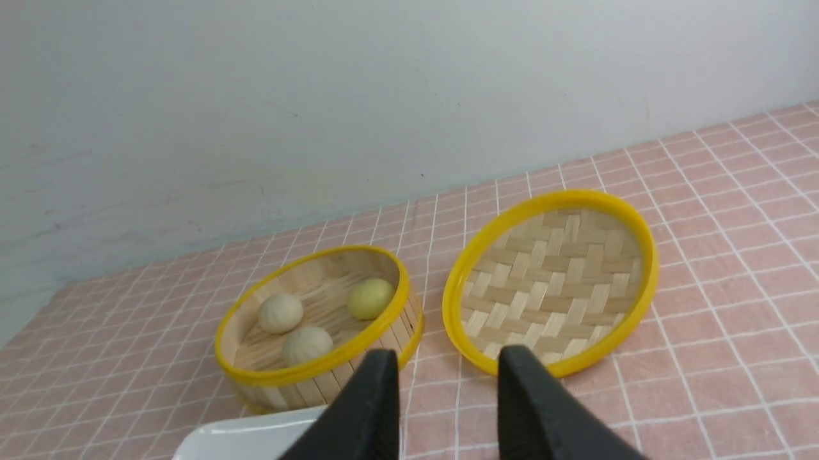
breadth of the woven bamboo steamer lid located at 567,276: 21.9 cm.
